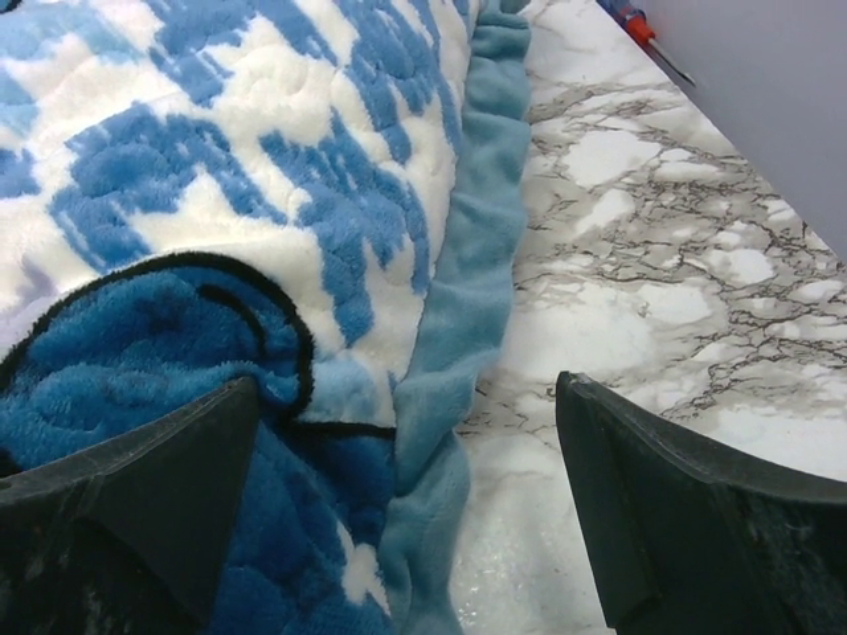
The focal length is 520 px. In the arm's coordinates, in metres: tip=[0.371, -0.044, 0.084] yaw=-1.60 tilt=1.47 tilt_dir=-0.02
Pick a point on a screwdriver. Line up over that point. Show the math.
Screwdriver: pixel (642, 36)
Going straight down, the gripper lands at: (419, 440)
Offset right in the image ≈ 0.158 m
Offset up in the image ≈ 0.313 m
Image right, in the arm's axes = (cos(yaw), sin(yaw)) = (cos(-1.60), sin(-1.60)) = (-0.029, -1.000)
Image up, in the arm's axes = (-sin(yaw), cos(yaw)) = (1.000, -0.029)
Move = offset right × image right + offset up × image up = 0.158 × (-0.029, -1.000) + 0.313 × (1.000, -0.029) = (0.308, -0.167) m
Goal = tip + move = (0.371, -0.044) + (0.308, -0.167) = (0.679, -0.211) m
Length of the move = √(0.308² + (-0.167)²) = 0.350 m
Already lined up (within 0.02 m)? 0.350 ≥ 0.02, so no
